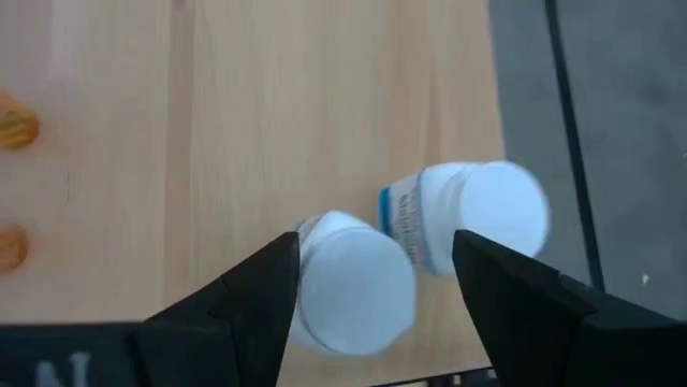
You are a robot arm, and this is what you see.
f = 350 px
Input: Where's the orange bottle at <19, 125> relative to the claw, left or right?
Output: Looks like left.
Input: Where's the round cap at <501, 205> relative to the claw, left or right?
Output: Looks like right.
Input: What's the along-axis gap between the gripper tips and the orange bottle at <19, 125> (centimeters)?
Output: Estimated 18 centimeters.
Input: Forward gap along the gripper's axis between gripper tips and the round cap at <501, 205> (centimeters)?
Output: About 2 centimeters.
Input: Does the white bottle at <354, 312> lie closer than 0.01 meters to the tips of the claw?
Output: no
